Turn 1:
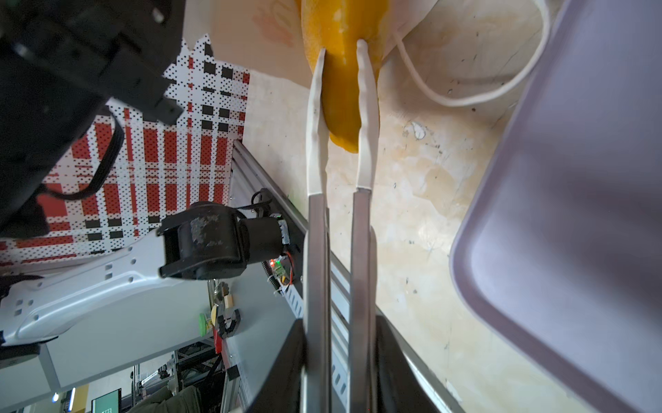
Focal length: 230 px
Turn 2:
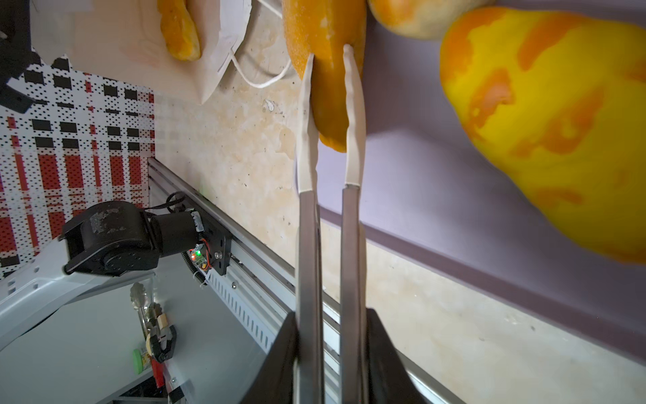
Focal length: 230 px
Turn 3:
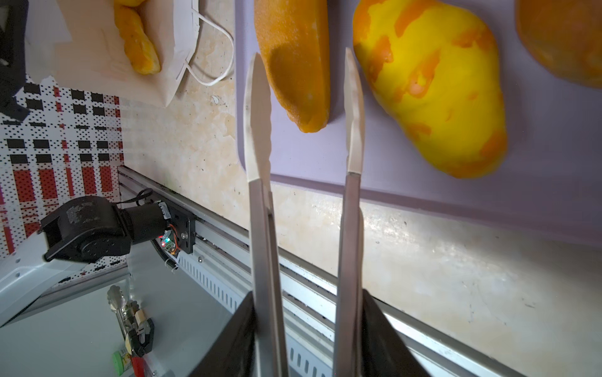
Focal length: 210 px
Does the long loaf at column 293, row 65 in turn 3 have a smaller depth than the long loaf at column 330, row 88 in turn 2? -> nope
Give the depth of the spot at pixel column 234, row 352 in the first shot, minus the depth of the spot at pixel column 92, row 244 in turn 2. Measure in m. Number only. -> 0.367
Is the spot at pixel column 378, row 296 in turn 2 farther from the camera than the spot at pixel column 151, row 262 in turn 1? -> nope
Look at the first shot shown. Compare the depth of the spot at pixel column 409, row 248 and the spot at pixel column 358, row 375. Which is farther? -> spot at pixel column 409, row 248
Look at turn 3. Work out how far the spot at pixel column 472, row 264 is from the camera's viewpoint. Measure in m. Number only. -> 0.145
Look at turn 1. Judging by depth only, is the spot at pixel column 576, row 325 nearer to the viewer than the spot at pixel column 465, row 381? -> yep
